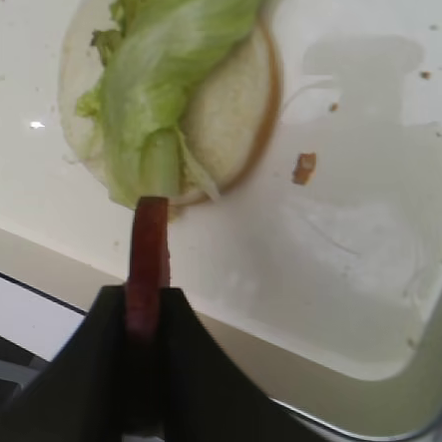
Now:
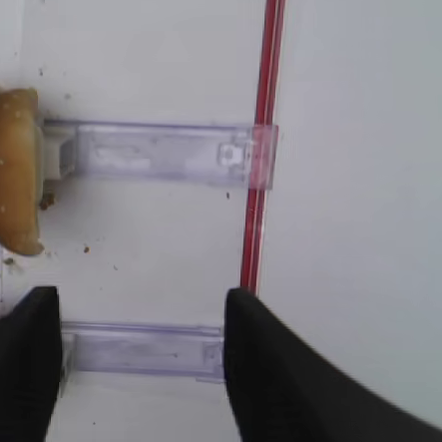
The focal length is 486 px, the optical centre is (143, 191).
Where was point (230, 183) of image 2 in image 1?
out of view
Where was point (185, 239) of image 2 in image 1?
out of view
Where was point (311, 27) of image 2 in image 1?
out of view
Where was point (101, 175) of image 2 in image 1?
out of view
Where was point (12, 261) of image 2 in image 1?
out of view
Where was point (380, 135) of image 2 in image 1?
out of view
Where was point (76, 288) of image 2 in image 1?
out of view
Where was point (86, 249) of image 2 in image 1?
out of view
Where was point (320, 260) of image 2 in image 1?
out of view
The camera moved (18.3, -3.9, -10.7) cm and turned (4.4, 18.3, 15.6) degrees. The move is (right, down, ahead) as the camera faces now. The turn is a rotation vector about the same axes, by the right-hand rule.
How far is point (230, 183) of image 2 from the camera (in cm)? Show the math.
Same point in image 1: out of view, so can't triangulate
Estimated depth ≈ 29.3 cm
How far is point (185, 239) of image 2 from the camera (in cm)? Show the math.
Same point in image 1: out of view, so can't triangulate
Estimated depth ≈ 30.2 cm
